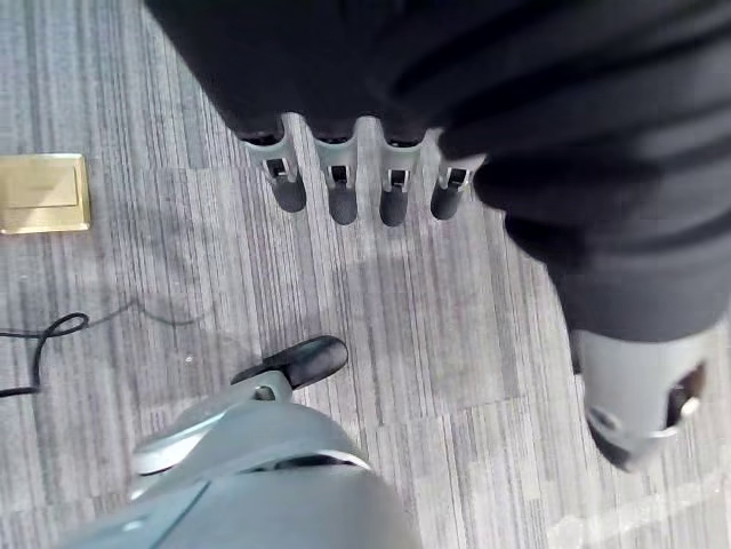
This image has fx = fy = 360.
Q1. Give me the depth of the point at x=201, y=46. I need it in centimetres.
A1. 6.7

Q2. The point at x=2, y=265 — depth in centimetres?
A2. 46.6

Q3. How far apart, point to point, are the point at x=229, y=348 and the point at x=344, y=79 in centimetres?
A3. 52.6

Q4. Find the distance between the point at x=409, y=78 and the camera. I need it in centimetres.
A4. 6.1

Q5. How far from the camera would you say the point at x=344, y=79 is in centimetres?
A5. 6.7

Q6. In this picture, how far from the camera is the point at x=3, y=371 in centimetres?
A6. 46.5

